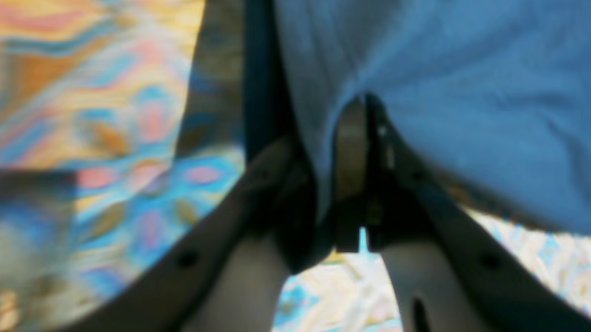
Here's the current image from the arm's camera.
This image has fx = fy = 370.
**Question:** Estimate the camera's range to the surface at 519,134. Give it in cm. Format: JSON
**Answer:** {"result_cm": 23.4}

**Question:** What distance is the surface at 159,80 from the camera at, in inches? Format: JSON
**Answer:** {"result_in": 6.3}

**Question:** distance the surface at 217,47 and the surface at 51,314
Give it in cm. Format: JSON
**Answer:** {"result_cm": 12.1}

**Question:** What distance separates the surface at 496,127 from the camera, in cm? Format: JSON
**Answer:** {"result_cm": 22.4}

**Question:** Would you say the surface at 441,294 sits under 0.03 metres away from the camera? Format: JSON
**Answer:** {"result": false}

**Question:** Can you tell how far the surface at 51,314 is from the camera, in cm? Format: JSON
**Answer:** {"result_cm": 15.2}

